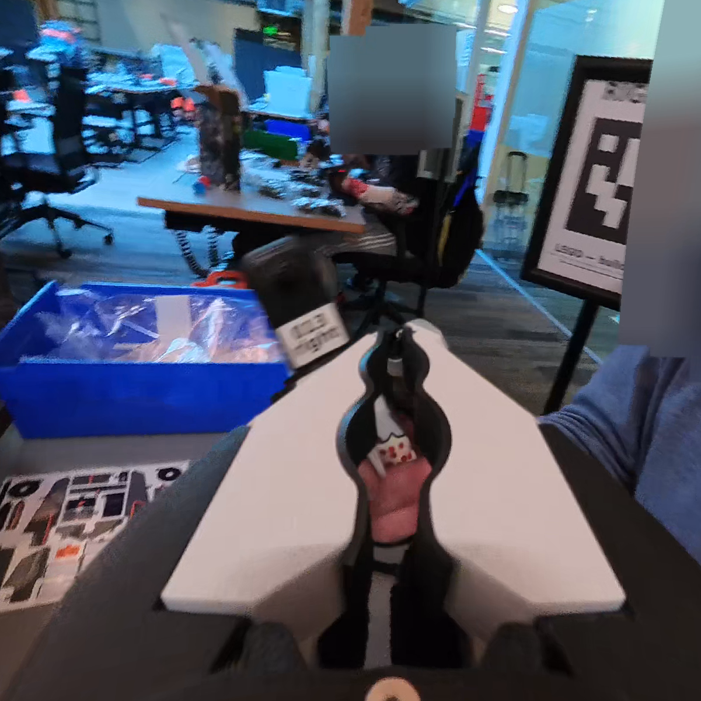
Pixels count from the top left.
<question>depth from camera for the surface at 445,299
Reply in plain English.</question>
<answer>About 3.24m from the camera.</answer>
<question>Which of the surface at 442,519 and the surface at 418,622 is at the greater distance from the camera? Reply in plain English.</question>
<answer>That's the surface at 418,622.</answer>
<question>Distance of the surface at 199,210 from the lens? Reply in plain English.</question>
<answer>It's about 1.66m away.</answer>
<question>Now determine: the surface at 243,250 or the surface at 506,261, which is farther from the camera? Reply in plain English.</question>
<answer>I'd go with the surface at 506,261.</answer>
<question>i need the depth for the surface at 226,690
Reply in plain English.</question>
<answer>The camera is 0.05m from the surface at 226,690.</answer>
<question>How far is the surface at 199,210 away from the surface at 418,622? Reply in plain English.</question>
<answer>Straight line: 1.57m.</answer>
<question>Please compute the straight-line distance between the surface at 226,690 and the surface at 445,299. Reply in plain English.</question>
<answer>Roughly 3.28m in a straight line.</answer>
